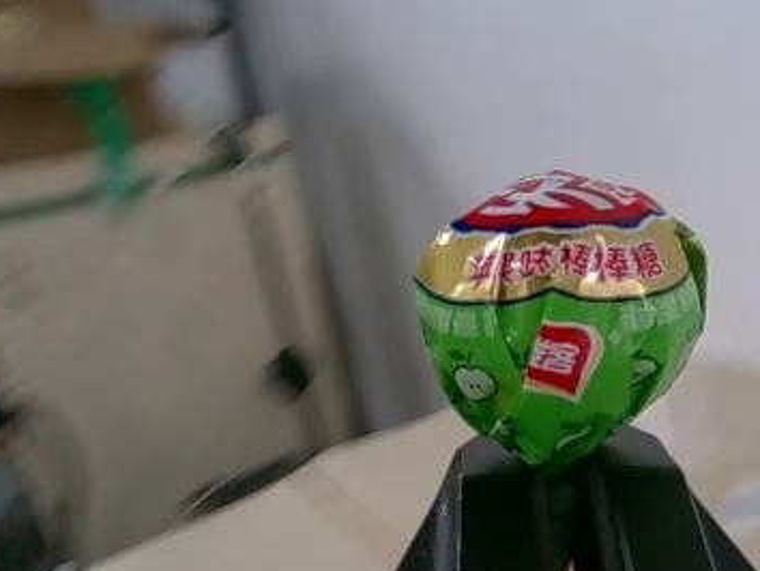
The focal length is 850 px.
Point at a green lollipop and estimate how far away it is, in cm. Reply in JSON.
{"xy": [561, 318], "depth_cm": 7.3}
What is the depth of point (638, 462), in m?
0.08
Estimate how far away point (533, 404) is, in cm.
7.6
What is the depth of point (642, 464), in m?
0.08
